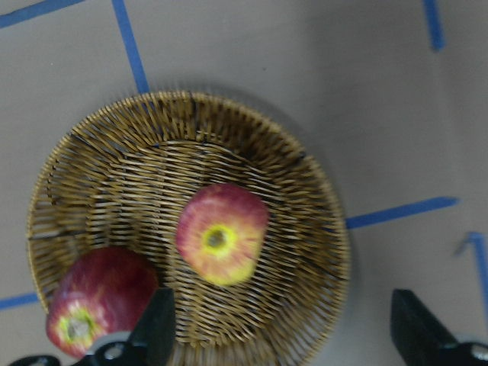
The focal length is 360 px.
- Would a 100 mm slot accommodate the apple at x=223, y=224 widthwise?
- yes
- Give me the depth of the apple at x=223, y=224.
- I'd say 253 mm.
